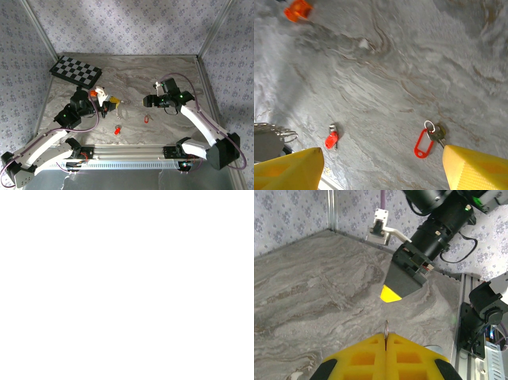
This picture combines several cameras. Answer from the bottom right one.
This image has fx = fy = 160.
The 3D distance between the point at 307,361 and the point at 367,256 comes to 47.5 centimetres.
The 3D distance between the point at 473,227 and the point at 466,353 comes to 47.2 centimetres.
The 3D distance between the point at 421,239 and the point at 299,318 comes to 36.0 centimetres.
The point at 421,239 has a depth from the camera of 25.3 centimetres.
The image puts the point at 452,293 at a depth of 59.2 centimetres.
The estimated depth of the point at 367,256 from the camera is 69.3 centimetres.
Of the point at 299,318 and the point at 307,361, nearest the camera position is the point at 307,361.
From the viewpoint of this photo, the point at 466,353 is 41.0 centimetres away.
